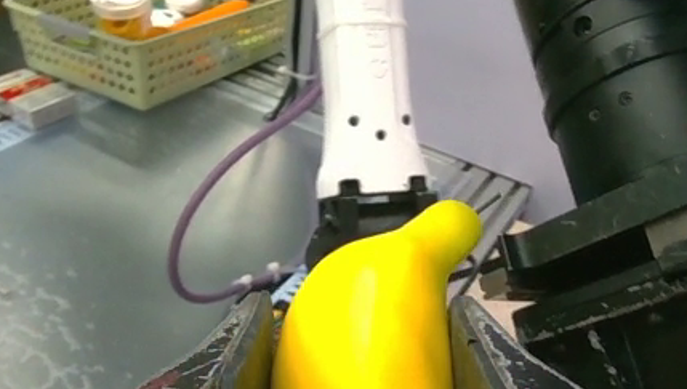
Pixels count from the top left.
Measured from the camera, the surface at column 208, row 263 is 609 mm away.
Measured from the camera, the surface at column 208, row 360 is 107 mm away.
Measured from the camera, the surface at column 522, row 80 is 705 mm away.
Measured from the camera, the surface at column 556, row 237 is 175 mm away.
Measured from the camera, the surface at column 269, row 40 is 936 mm away.
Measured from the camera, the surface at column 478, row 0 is 687 mm away.
